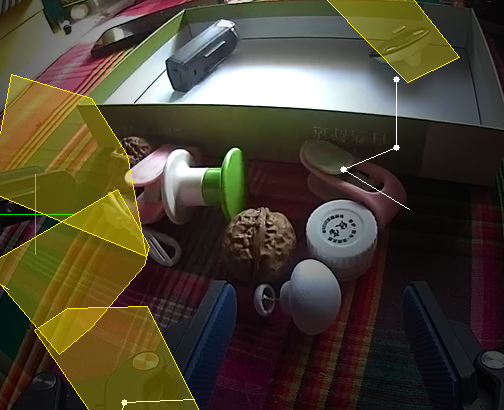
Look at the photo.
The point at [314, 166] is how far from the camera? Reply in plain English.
Estimated at 15.0cm.
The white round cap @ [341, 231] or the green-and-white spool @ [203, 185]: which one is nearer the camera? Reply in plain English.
The white round cap.
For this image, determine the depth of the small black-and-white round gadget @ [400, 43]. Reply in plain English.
Its depth is about 20.5cm.
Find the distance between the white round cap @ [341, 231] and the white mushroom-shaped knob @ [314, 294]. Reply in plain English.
My estimate is 2.9cm.
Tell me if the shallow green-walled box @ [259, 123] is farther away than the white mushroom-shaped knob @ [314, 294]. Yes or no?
yes
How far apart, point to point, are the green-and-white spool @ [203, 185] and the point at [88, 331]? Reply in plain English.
Looks like 8.5cm.
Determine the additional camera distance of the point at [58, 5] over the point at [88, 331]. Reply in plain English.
The point at [58, 5] is 41.0cm farther back.
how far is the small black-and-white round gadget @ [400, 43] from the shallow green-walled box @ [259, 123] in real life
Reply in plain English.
Around 11.8cm.
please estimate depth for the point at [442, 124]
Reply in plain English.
Around 13.0cm.
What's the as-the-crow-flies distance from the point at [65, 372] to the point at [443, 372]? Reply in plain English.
It's about 14.8cm.
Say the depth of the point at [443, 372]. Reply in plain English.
7.0cm from the camera.
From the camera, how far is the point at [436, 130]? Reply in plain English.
The camera is 13.3cm from the point at [436, 130].
